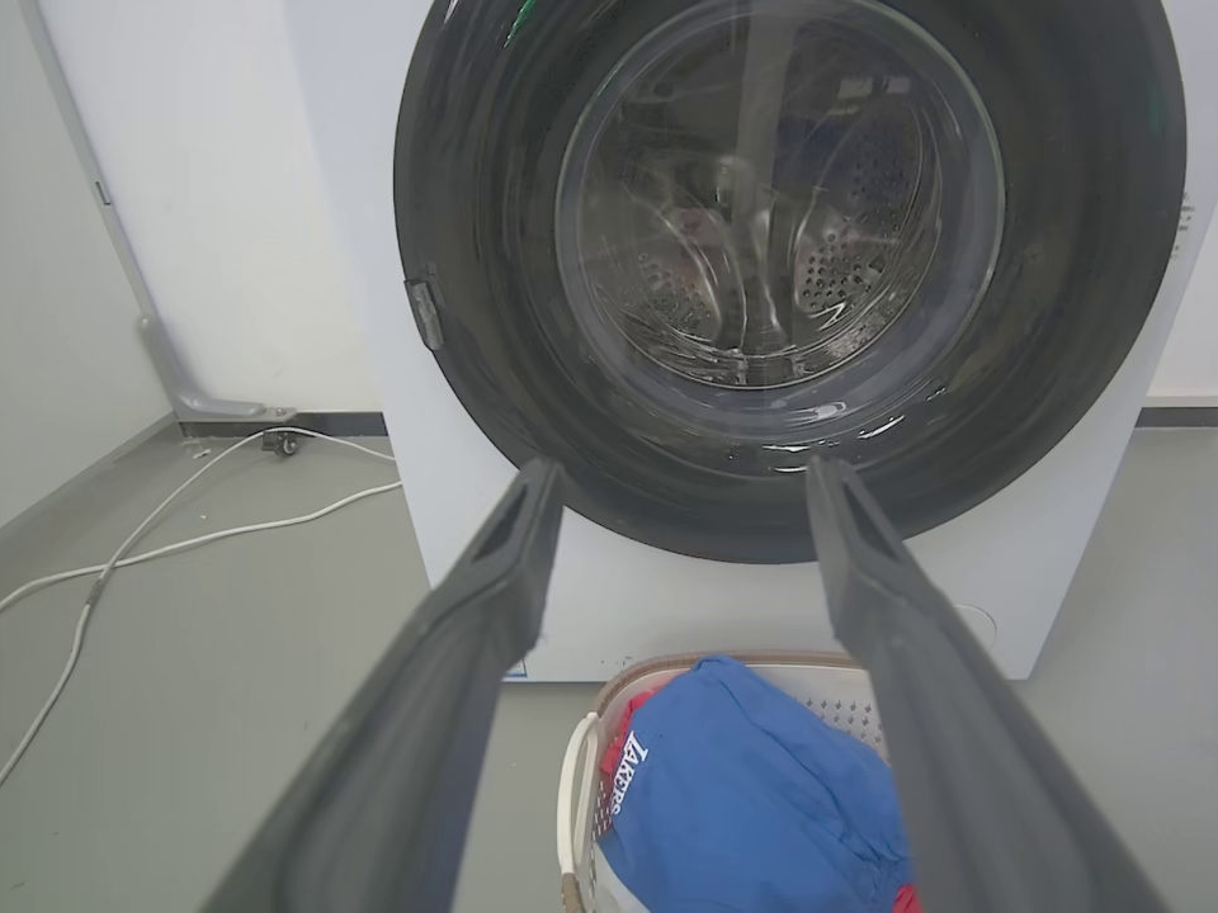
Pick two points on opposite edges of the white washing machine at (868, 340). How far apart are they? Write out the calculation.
True size ≈ 59.4 cm
Endpoints: (367, 340), (1164, 340)
Size in pixels = 1164 - 367 = 797 px
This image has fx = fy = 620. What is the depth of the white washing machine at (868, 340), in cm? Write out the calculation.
Distance = focal length * true size / size in pixels = 620 * 59.4 / 797 = 46.2 cm
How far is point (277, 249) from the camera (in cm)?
100.1
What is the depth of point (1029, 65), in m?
0.349
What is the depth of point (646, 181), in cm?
44.0
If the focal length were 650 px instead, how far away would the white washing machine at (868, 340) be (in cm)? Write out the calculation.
Distance = focal length * true size / size in pixels = 650 * 59.4 / 797 = 48.4 cm
